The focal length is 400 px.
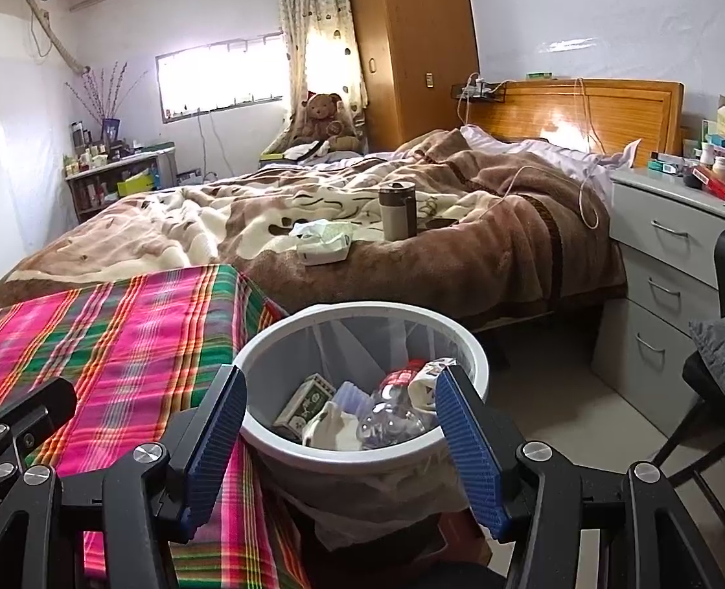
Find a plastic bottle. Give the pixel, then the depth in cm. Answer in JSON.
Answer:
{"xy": [394, 416], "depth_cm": 33.7}

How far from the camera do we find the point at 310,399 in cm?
39.9

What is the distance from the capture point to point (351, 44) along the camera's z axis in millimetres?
2397

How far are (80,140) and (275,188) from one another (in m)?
1.826

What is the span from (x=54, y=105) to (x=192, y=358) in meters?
2.617

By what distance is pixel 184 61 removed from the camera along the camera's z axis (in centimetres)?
228.7

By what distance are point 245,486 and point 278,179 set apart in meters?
1.520

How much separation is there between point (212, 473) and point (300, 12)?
295.7cm

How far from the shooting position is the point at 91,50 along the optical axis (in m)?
2.015

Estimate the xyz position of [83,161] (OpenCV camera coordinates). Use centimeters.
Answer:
(-184.5, -87.4, 207.9)

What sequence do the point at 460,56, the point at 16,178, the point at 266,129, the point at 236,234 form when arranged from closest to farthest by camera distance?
1. the point at 236,234
2. the point at 16,178
3. the point at 460,56
4. the point at 266,129

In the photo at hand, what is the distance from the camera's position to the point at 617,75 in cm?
109.1

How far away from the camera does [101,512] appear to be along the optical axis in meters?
0.063

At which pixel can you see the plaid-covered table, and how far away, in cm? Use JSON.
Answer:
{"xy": [119, 337], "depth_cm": 43.8}

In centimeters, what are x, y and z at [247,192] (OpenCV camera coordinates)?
(-41.1, -36.8, 136.7)

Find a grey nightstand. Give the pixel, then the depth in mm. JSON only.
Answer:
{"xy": [670, 260], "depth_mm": 670}

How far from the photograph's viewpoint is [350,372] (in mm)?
471

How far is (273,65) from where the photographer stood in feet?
8.086

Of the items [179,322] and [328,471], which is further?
[179,322]

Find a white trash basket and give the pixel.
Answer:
[468,357]

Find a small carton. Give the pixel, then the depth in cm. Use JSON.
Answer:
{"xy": [305, 399], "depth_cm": 39.6}

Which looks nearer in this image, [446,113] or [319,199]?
[319,199]
